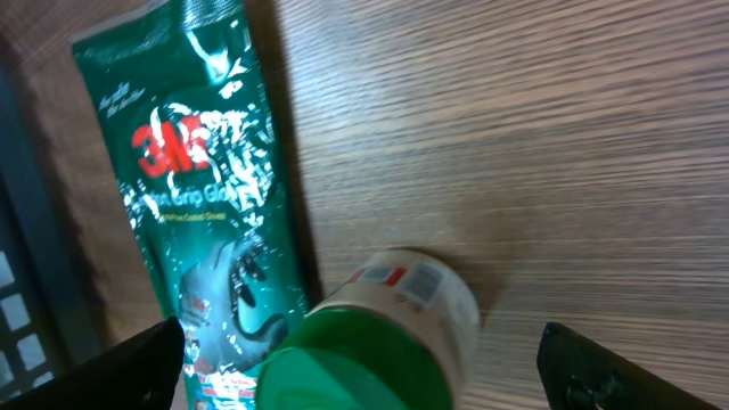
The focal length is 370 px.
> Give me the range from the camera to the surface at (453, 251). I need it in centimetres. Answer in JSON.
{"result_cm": 17.2}
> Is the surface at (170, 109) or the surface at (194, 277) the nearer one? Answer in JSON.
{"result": "surface at (170, 109)"}
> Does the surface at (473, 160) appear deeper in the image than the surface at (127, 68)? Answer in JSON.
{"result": false}
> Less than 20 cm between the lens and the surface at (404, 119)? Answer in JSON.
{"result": true}
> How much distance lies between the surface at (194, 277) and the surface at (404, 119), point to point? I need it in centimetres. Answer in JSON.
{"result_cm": 16.7}
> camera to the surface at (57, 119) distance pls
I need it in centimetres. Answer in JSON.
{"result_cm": 29.0}
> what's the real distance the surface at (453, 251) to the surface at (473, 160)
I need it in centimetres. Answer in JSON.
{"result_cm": 4.3}
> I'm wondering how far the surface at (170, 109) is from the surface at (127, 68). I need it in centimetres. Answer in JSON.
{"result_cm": 4.1}
